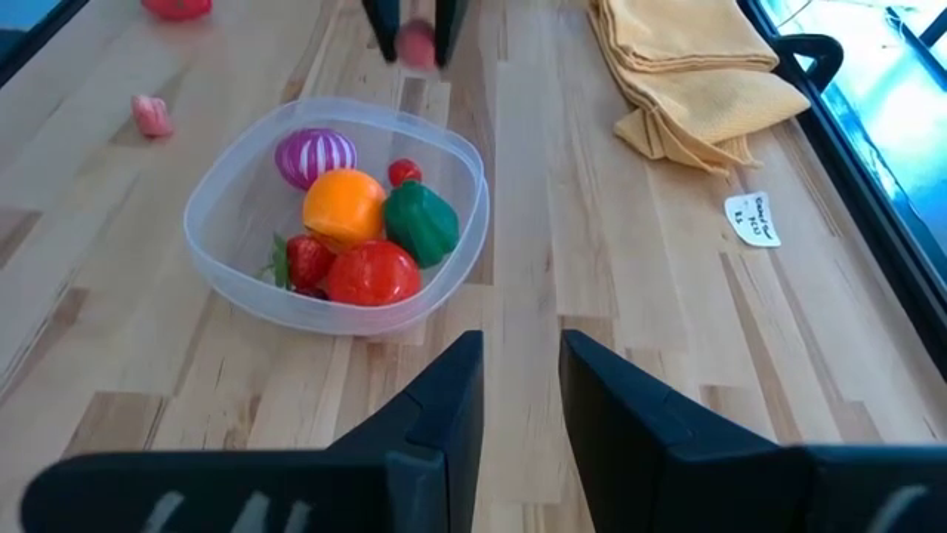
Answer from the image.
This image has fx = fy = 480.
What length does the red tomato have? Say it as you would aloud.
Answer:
Six centimetres
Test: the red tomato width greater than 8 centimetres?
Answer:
No
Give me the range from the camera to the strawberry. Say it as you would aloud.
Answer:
Twenty-nine centimetres
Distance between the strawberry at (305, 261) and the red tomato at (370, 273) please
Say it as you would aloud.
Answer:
Five centimetres
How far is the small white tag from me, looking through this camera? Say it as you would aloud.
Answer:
Forty centimetres
